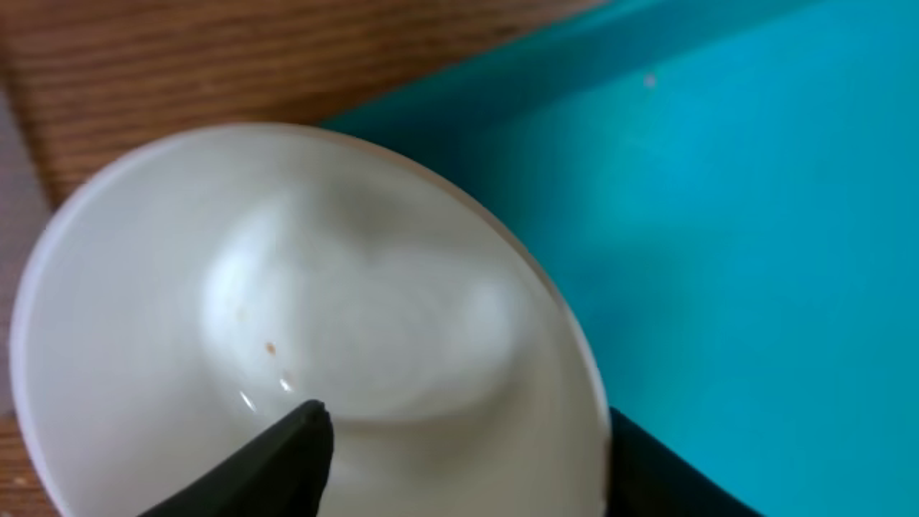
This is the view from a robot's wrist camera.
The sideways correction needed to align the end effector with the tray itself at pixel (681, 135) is 5 centimeters right.
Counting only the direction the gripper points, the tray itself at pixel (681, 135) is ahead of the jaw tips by 4 centimeters.
